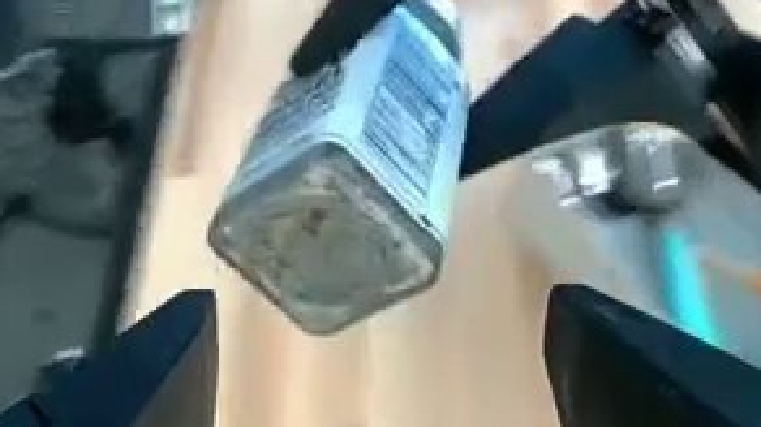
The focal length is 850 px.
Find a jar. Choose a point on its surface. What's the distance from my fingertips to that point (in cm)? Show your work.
Where the fingertips would meet: at (398, 335), depth ≈ 10.9 cm
Jar: at (337, 173), depth ≈ 18.3 cm
Forward = object depth - fingertip depth = 18.3 - 10.9 = 7.4 cm
Right of the fingertips ≈ -0.6 cm
Down from the fingertips ≈ -2.2 cm
Distance = √(forward² + right² + down²) = √(7.4² + (-0.6)² + (-2.2)²) = 7.7 cm
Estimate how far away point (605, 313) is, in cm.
9.5
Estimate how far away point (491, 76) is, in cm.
60.1
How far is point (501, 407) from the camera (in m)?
0.46
